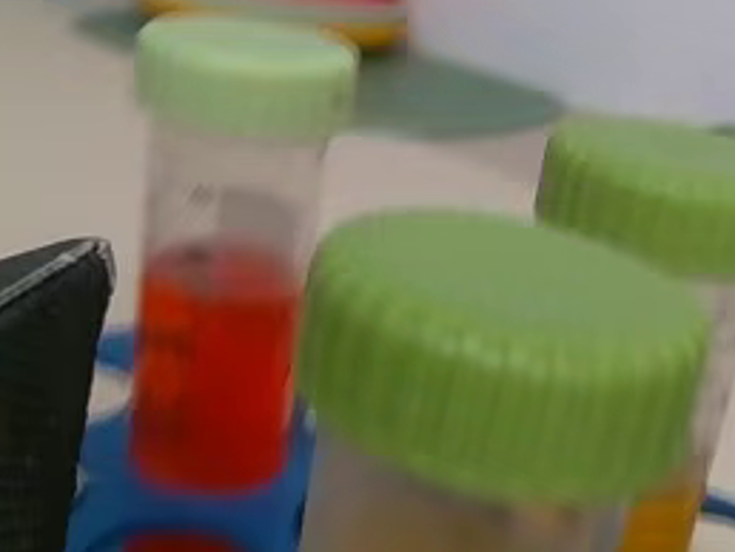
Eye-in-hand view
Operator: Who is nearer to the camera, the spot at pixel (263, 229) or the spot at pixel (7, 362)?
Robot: spot at pixel (7, 362)
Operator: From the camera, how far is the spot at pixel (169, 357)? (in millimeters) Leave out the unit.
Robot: 183
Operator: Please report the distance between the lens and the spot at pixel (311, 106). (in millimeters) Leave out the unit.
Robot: 167
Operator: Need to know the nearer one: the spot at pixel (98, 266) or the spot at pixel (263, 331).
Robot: spot at pixel (98, 266)
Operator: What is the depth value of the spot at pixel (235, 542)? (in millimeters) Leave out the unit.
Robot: 176
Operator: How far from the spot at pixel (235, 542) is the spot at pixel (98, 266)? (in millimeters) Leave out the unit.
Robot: 91
